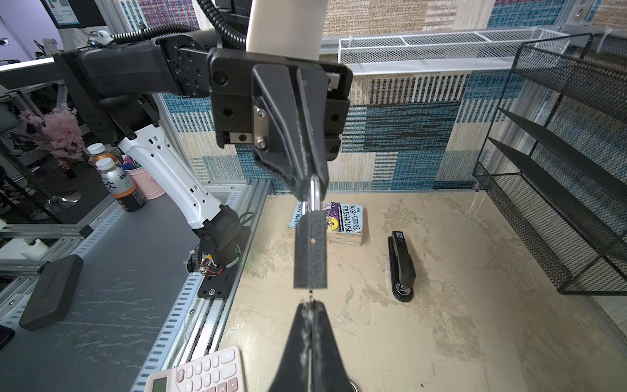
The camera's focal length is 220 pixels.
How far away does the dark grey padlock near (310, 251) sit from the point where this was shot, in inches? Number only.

3.3

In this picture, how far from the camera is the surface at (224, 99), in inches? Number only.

5.8

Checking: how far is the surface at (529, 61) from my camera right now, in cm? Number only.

42.3

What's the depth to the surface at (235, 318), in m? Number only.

0.458

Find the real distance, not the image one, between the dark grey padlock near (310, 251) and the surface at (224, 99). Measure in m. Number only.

0.115

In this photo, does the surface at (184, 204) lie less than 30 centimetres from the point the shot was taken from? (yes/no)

no

